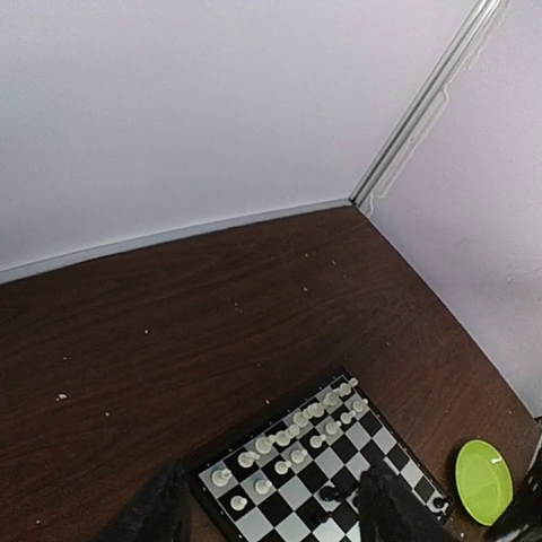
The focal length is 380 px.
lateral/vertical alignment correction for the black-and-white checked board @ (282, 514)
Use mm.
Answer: right by 9 mm; down by 294 mm
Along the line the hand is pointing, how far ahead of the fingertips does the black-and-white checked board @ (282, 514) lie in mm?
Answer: 165 mm
